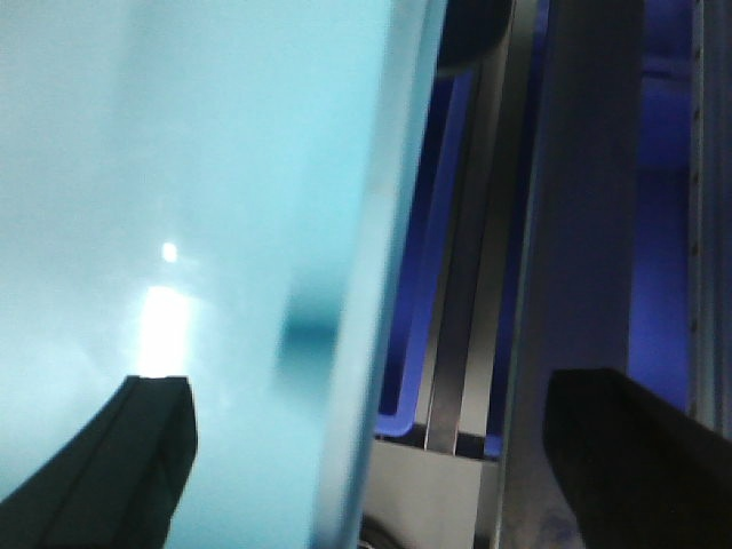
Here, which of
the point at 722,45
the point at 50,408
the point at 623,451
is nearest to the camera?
the point at 623,451

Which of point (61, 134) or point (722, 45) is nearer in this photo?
point (61, 134)

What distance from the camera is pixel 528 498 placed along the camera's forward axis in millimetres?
212

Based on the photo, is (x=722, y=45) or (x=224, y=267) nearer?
(x=224, y=267)

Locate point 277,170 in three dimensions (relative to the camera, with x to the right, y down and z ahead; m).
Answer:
(-0.031, -0.030, 0.201)

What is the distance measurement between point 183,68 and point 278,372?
116 mm

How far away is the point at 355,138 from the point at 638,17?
0.513ft

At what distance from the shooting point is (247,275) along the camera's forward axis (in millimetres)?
196

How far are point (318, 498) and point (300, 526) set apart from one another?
0.084m

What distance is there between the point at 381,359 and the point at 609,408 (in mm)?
42

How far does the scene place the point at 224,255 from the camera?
19.7cm

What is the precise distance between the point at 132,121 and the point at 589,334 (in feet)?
0.627

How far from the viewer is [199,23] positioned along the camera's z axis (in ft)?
0.690

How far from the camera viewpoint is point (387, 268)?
116 mm

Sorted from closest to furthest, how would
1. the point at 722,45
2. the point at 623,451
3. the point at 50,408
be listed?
the point at 623,451 < the point at 50,408 < the point at 722,45

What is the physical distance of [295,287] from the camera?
0.194m

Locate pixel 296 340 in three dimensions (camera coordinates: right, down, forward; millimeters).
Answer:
(-23, 28, 191)

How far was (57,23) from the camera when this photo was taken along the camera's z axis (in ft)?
0.696

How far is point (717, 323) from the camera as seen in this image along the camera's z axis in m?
0.268

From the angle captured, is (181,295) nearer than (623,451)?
No

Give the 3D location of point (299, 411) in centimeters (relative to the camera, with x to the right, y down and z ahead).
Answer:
(-2.1, 5.1, 18.7)

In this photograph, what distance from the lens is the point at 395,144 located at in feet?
0.408

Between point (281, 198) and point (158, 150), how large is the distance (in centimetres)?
4.9
